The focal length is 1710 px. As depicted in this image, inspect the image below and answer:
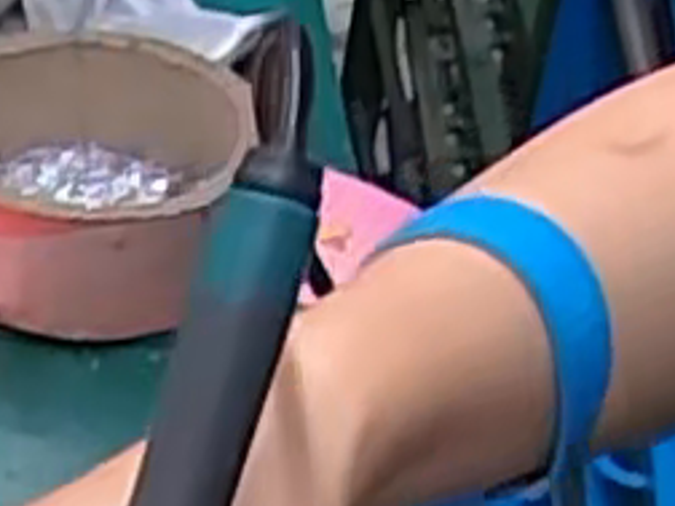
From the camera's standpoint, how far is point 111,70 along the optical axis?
638 mm

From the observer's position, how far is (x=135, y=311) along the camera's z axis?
56.7 cm

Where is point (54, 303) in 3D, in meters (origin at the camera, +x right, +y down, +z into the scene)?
(-0.093, 0.017, 0.561)

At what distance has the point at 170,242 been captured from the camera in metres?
0.56

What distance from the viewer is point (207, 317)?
0.23 m

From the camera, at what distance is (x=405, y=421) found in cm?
29.8

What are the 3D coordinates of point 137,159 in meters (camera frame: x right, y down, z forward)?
(-0.075, -0.036, 0.648)

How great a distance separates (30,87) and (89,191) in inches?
1.77

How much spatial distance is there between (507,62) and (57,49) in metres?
0.73

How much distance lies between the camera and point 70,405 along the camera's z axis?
559mm

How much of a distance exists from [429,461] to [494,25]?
3.578 ft

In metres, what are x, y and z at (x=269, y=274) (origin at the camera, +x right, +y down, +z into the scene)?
(-0.009, 0.003, 0.230)

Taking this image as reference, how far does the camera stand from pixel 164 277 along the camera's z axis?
56.4 cm

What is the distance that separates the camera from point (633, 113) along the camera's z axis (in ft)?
1.27

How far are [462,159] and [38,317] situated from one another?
2.980 feet

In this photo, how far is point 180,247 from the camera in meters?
0.56
